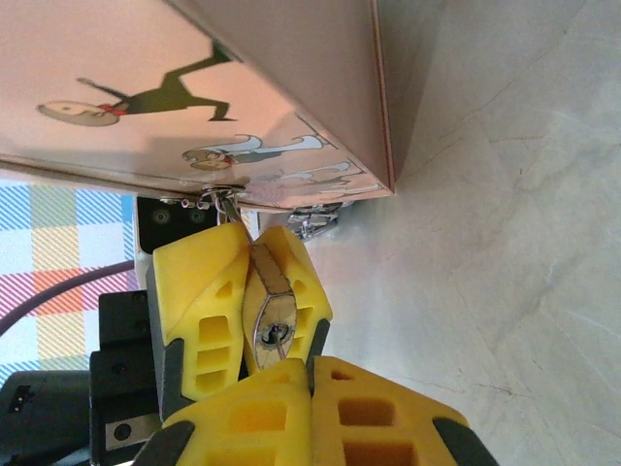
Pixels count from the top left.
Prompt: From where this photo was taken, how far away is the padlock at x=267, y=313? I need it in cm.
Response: ~10.4cm

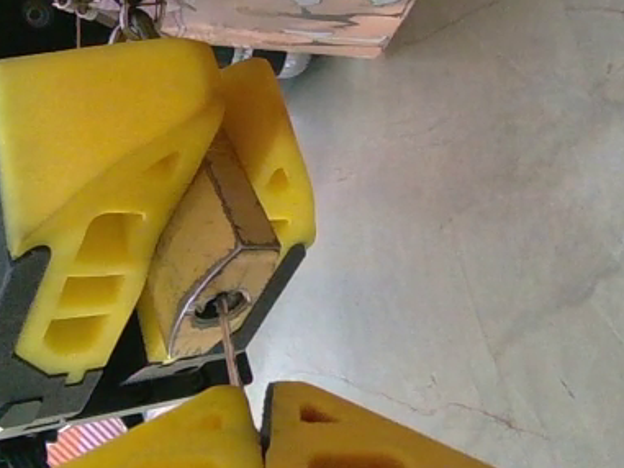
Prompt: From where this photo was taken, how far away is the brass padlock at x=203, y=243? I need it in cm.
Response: ~9.8cm

